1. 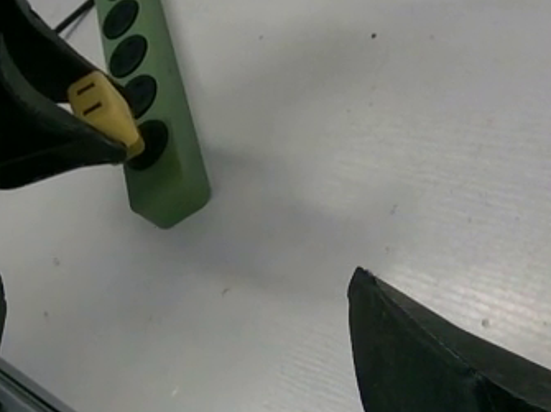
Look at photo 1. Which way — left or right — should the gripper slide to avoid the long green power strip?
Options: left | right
right
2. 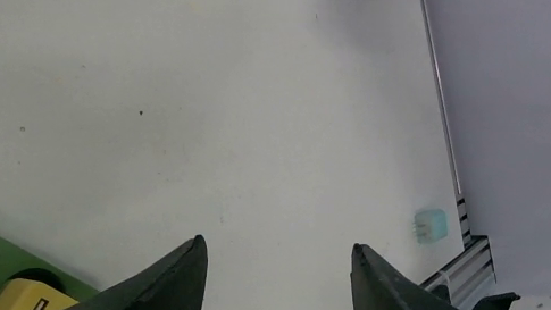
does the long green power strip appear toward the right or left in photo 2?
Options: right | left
left
